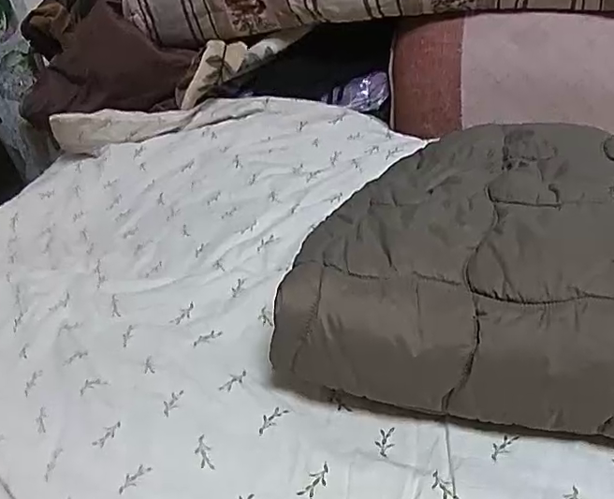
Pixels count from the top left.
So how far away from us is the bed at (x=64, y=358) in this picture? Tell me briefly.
The distance from the camera to the bed at (x=64, y=358) is 46.9 centimetres.
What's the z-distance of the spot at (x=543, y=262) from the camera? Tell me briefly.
The depth of the spot at (x=543, y=262) is 32.6 centimetres.
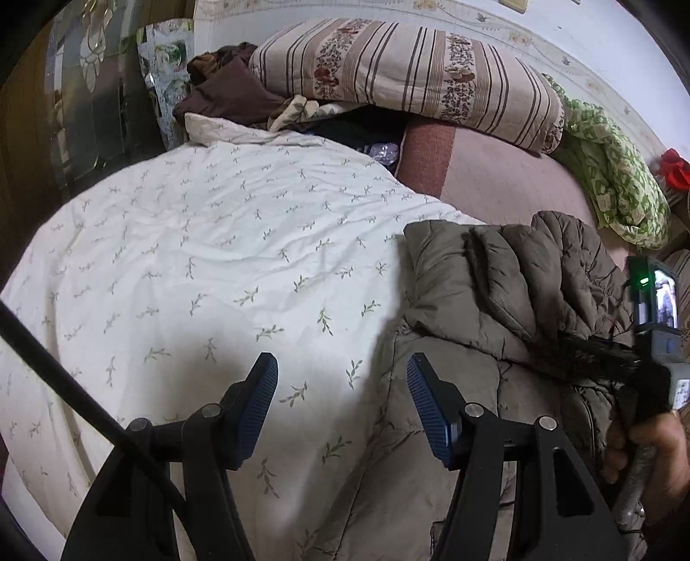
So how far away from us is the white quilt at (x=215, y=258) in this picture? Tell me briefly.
The distance from the camera to the white quilt at (x=215, y=258) is 26.7 centimetres.
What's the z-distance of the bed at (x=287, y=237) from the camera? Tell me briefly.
The depth of the bed at (x=287, y=237) is 31.6 centimetres.
